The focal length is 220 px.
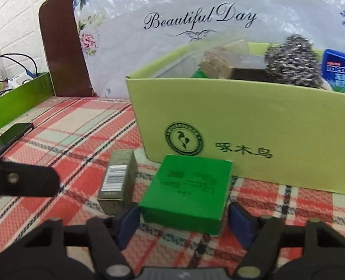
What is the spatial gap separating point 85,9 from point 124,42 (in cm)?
11.3

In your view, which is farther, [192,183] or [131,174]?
[131,174]

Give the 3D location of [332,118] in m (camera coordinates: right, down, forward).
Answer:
(0.105, -0.016, 0.119)

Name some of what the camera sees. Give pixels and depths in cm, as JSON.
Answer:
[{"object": "mint tin", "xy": [344, 71], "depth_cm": 16.5}, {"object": "open carton", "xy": [287, 145], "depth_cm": 14.8}, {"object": "scouring ball", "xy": [292, 60], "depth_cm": 13.9}, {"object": "flat box", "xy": [189, 192], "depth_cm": 14.2}, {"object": "narrow pack", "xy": [117, 178], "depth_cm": 17.6}]

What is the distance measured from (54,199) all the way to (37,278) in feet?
0.573

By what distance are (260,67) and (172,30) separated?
0.196 metres

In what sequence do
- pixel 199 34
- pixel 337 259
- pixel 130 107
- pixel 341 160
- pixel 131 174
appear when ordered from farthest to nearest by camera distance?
pixel 130 107, pixel 199 34, pixel 131 174, pixel 341 160, pixel 337 259

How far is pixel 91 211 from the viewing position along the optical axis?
178 millimetres

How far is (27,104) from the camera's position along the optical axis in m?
0.471

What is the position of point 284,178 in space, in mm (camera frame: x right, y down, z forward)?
(93, 31, 165)

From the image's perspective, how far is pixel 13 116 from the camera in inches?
17.38

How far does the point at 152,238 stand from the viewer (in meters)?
0.149

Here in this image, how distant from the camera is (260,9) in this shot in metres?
0.236

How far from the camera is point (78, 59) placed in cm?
42.1

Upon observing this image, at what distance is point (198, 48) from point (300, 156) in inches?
8.25

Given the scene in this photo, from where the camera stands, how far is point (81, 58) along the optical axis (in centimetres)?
41.7

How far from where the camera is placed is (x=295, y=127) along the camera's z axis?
5.37 inches

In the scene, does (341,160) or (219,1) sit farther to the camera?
(219,1)
